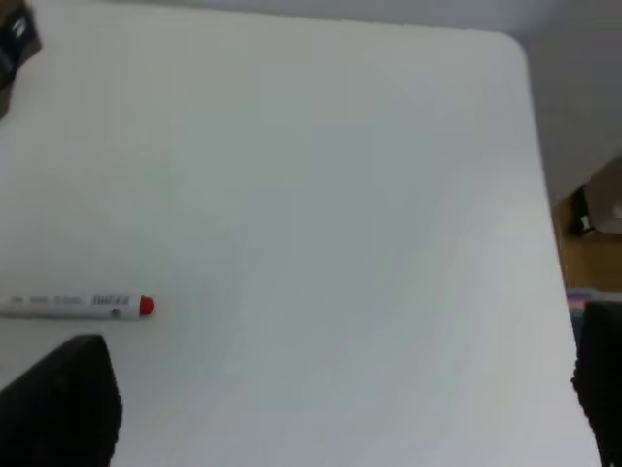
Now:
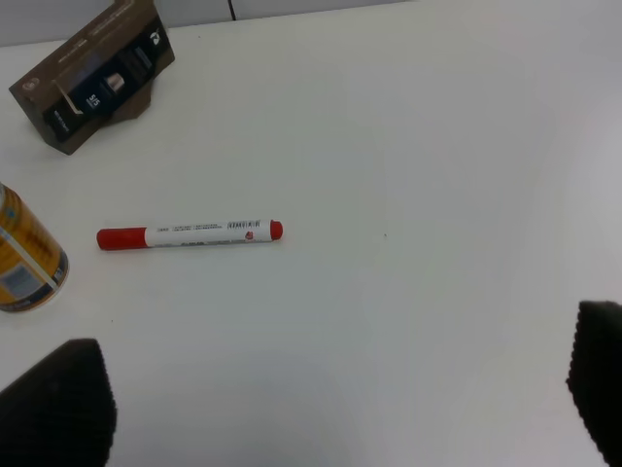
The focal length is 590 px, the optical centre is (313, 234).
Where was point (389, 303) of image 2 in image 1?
[257, 404]
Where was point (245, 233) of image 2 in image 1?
[111, 310]
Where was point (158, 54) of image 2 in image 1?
[22, 46]
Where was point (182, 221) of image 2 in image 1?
[39, 280]
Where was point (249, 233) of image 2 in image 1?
[115, 311]
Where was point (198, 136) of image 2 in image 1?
[65, 164]
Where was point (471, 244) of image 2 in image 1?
[345, 341]
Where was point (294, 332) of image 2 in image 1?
[156, 434]
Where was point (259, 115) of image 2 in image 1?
[139, 145]
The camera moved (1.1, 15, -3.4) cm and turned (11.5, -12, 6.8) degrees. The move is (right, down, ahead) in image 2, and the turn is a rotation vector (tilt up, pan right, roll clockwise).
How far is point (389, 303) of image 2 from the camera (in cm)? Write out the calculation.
Same point in image 1: (257, 404)
Lens distortion: small
Without the rotation = (257, 404) rotated by (-11.5, 12, -6.8) degrees = (412, 542)
Parallax in y = 542 − 303 = 239 px
Pixels from centre = 542 − 234 = 308 px
Depth = (focal length × move down − pixels from centre × move ahead) ÷ parallax = (590 × 15 − 308 × (-3.4)) ÷ 239 = (8850 − (-1047.2)) ÷ 239 = 9897.2 ÷ 239 = 41.4 cm
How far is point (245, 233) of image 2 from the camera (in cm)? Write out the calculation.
Same point in image 1: (111, 310)
Lens distortion: small
Without the rotation = (111, 310) rotated by (-11.5, 12, -6.8) degrees = (252, 445)
Parallax in y = 445 − 233 = 212 px
Pixels from centre = 445 − 234 = 211 px
Depth = (focal length × move down − pixels from centre × move ahead) ÷ parallax = (590 × 15 − 211 × (-3.4)) ÷ 212 = (8850 − (-717.4)) ÷ 212 = 9567.4 ÷ 212 = 45.1 cm
